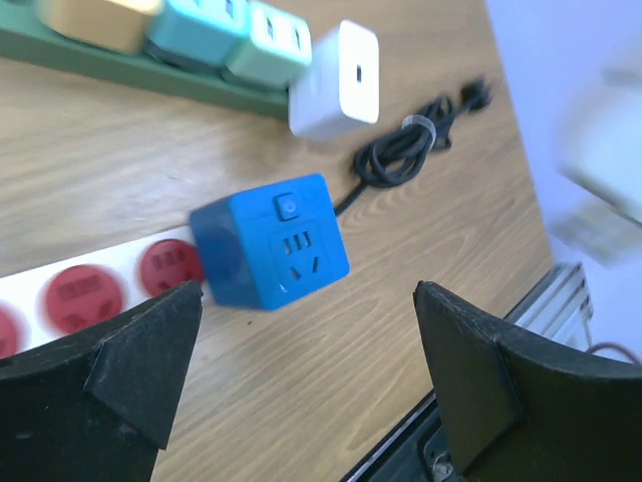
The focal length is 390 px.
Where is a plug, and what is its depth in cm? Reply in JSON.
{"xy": [275, 54], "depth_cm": 21.9}
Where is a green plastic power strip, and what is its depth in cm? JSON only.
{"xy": [27, 40], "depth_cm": 19.2}
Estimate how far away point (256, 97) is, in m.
0.264
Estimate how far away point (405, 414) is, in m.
0.363
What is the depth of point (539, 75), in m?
0.534
